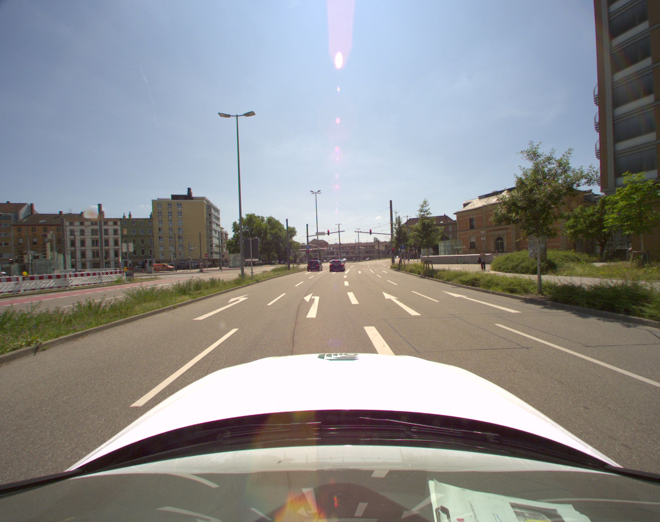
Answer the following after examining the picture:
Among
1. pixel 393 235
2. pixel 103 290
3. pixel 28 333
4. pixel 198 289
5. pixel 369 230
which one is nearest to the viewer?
pixel 28 333

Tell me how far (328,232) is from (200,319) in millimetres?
34017

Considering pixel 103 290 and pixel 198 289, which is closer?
pixel 198 289

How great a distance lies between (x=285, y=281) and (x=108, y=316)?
39.1 feet

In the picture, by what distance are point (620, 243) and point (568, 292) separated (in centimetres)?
2813

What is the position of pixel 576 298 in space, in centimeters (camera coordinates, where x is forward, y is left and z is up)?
(727, -713, -112)

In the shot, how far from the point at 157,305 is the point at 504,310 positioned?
421 inches

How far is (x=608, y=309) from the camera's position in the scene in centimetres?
659

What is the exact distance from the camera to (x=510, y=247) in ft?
151

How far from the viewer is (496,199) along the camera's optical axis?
31.0 feet

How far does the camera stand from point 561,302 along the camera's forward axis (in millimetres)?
7612

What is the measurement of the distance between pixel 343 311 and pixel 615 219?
56.8 ft

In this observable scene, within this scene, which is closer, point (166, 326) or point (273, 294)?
point (166, 326)

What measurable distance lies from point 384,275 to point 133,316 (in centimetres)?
1914

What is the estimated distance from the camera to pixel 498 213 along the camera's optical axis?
9.94 meters

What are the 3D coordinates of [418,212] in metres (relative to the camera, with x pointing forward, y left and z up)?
(21.18, -7.23, 3.95)

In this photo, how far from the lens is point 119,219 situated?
3067 inches

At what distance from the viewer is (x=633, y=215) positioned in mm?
13842

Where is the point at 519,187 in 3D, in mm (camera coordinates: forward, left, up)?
(8817, -6599, 2538)

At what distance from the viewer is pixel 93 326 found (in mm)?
5556

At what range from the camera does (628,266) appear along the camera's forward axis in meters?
13.4

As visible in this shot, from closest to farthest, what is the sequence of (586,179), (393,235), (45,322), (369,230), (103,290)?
(45,322)
(586,179)
(103,290)
(393,235)
(369,230)

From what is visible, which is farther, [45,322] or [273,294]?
[273,294]
